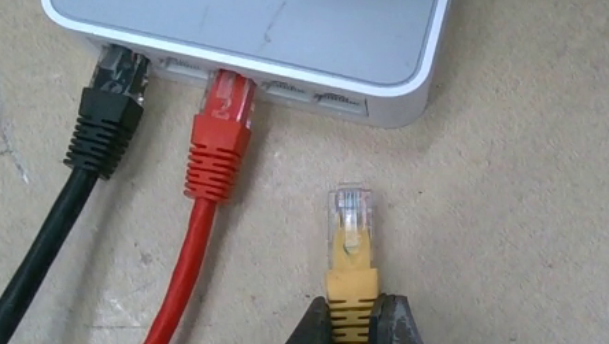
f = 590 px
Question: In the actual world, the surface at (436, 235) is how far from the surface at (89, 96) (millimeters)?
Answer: 98 mm

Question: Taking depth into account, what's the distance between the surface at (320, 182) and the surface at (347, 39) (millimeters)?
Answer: 39 mm

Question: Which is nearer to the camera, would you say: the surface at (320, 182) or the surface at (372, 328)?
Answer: the surface at (372, 328)

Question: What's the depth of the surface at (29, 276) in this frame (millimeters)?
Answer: 153 mm

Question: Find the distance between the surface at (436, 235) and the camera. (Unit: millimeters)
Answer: 154 mm

